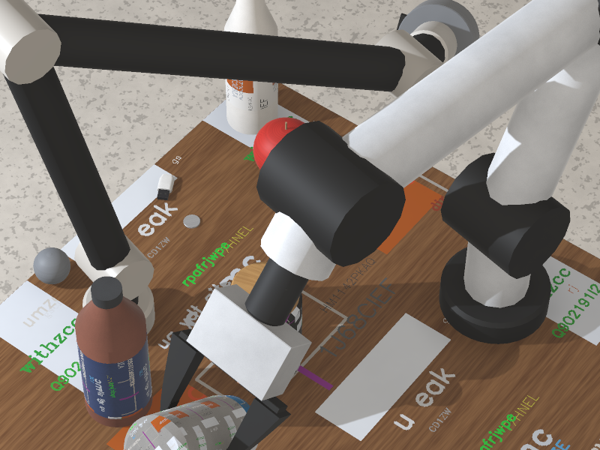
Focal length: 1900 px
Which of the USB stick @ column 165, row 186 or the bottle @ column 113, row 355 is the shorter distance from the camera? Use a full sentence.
Of the USB stick @ column 165, row 186 and the bottle @ column 113, row 355, the one in front from the camera's view is the bottle.
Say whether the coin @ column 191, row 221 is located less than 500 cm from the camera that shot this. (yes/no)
yes
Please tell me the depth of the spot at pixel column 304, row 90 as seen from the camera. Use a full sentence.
In camera coordinates, the spot at pixel column 304, row 90 has a depth of 319 cm.
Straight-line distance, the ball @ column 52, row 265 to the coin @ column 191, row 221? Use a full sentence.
The ball @ column 52, row 265 and the coin @ column 191, row 221 sit about 17 cm from each other.
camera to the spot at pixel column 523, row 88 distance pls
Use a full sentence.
The distance from the camera to the spot at pixel column 523, row 88 is 172 cm.
